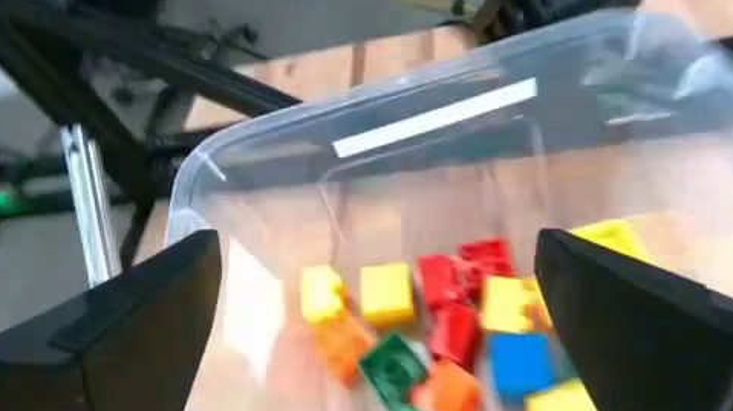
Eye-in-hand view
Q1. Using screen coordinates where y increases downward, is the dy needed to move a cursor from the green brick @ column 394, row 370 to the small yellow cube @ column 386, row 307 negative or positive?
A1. Negative

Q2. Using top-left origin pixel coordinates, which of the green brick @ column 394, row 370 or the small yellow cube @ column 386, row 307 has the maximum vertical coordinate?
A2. The green brick

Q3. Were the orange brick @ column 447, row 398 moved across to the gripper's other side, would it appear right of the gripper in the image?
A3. No

